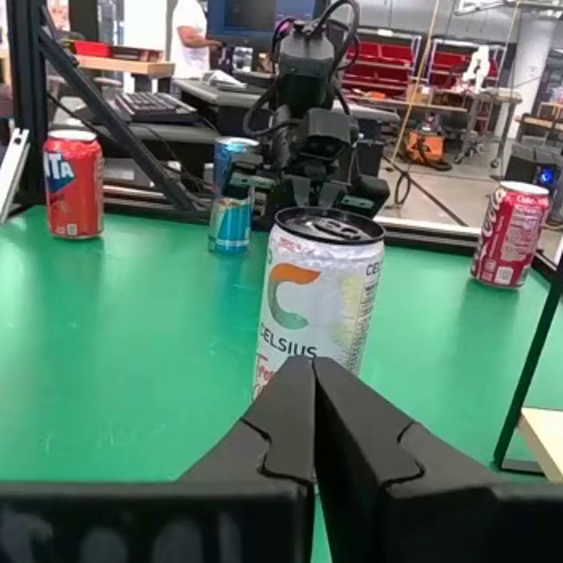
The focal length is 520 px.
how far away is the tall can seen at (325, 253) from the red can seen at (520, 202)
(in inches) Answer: about 18.0 inches
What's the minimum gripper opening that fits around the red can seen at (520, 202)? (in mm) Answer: about 63 millimeters
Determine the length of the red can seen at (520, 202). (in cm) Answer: about 12.5 centimeters
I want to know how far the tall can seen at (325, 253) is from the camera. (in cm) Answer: about 23.8 centimeters
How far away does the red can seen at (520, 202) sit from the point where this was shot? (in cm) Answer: about 59.6 centimeters
